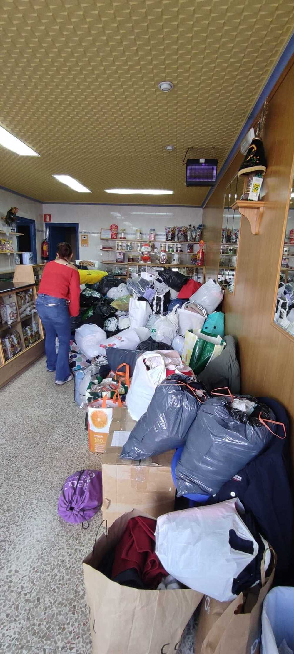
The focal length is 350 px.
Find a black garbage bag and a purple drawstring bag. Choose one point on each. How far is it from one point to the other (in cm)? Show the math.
Black garbage bag: pixel (221, 444), depth ≈ 151.2 cm
Purple drawstring bag: pixel (81, 497), depth ≈ 208.2 cm
Gap in the image plane ≈ 86.8 cm
Depth gap = 208.2 - 151.2 = 57.0 cm
Distance = sqrt(gap in the image plane^2 + depth gap^2) = sqrt(86.8^2 + 57.0^2) = 103.8 cm
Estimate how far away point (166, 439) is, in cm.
172.3
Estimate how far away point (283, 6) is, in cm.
168.2
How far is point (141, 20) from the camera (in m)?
1.841
